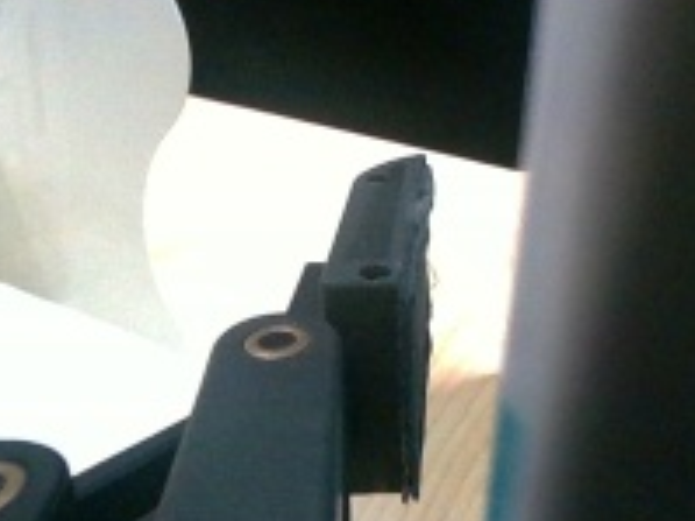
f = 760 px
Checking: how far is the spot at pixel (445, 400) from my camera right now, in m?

about 0.323 meters

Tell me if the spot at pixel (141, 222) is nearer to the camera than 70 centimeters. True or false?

true

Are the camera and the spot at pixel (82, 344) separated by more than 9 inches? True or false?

true

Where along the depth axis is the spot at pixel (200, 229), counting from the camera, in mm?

about 448 millimeters

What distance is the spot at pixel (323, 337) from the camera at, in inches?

about 2.8 inches

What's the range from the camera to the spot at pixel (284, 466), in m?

about 0.057 meters

